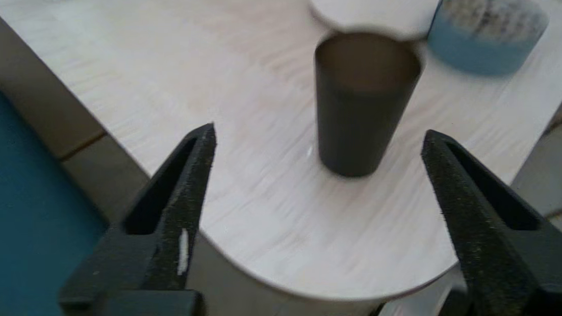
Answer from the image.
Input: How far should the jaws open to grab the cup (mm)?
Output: 68 millimeters
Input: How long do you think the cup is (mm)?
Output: 122 millimeters
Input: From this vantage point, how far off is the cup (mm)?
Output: 222 millimeters
